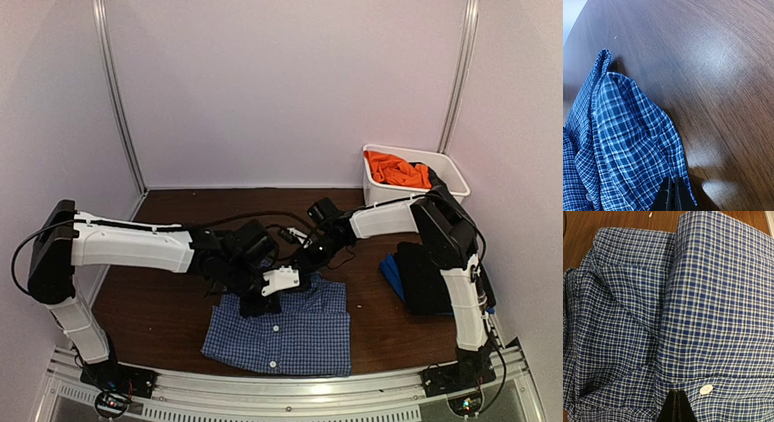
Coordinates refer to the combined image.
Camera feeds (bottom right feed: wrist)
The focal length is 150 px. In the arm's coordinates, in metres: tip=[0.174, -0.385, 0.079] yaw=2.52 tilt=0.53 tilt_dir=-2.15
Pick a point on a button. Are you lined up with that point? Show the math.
Button: pixel (706, 389)
Spot straight below the gripper: (676, 396)
Gap right in the image: about 0.026 m
Gap up in the image: about -0.009 m, ignoring height (the point only appears above the landing spot because of the viewpoint)
Image right, in the arm's axes = (cos(yaw), sin(yaw)) = (cos(2.52), sin(2.52)) = (-0.813, 0.582)
Image up, in the arm's axes = (-sin(yaw), cos(yaw)) = (-0.582, -0.813)
Move = gap right * image right + gap up * image up = 0.026 * (-0.813, 0.582) + (-0.009) * (-0.582, -0.813) = (-0.016, 0.022) m
Target = tip + move = (0.174, -0.385) + (-0.016, 0.022) = (0.158, -0.363) m
Distance to move = sqrt((-0.016)^2 + 0.022^2) = 0.027 m
Lined up (within 0.02 m)? 0.027 >= 0.02, so no
